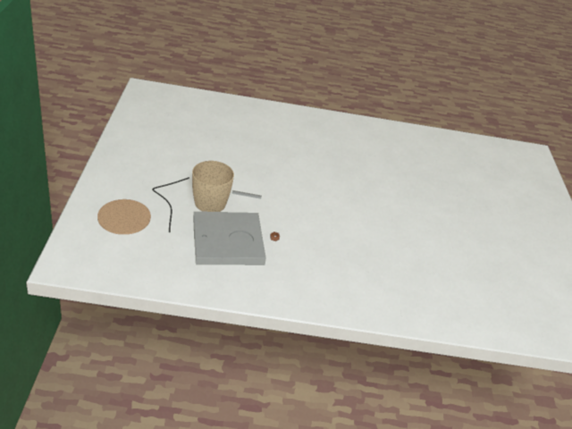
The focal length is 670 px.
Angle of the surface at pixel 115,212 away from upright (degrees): 90
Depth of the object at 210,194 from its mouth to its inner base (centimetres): 6.5
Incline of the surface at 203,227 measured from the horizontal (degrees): 0
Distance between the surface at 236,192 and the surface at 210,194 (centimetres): 9.5
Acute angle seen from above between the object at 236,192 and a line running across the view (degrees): 6
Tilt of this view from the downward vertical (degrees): 51
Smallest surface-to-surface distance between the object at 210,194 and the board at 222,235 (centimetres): 1.1
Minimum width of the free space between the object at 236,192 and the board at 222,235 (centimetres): 5.9
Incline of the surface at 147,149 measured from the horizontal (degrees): 0
